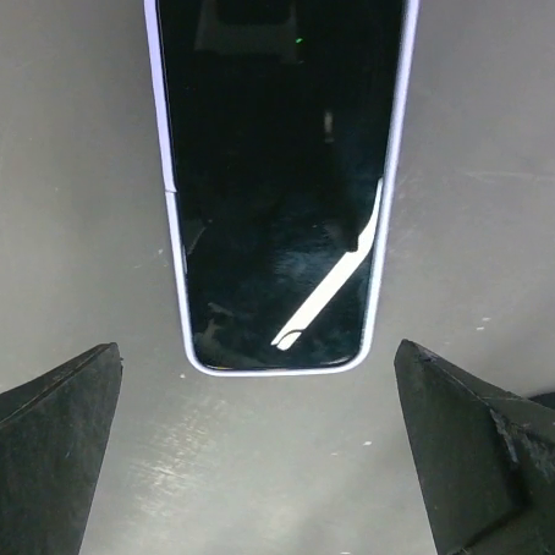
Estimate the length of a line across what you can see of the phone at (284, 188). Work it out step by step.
True span ≈ 7.5 cm
Endpoints: (165, 188), (393, 188)
Span in pixels = 393 - 165 = 228 px
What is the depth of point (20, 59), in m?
0.142
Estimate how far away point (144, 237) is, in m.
0.177
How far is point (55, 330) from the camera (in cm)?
19.8
